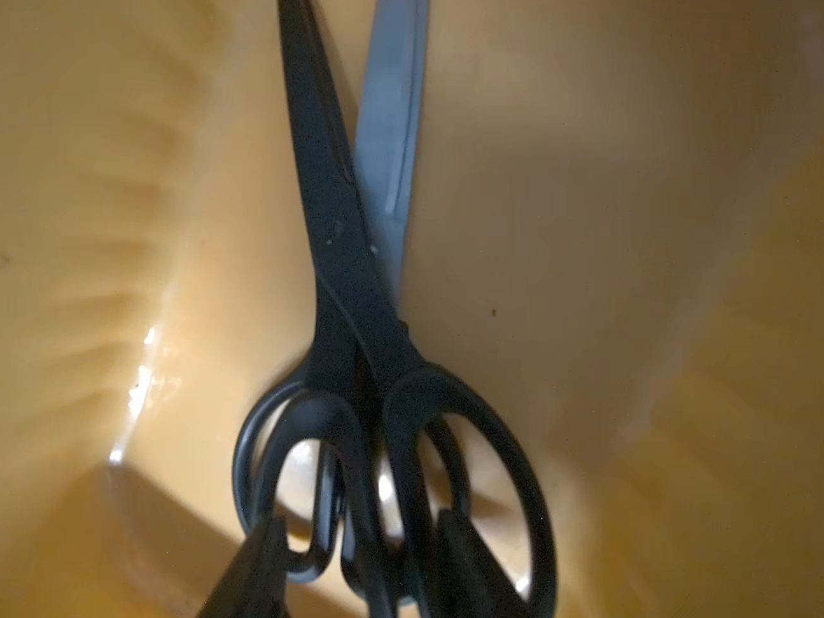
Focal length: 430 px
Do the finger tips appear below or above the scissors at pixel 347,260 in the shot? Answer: Below.
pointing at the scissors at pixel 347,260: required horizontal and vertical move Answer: Left: 0.1 inches, up: 1.7 inches.
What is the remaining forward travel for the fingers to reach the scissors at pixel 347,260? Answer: 1.6 inches.
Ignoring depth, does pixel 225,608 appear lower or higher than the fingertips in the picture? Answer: Lower.
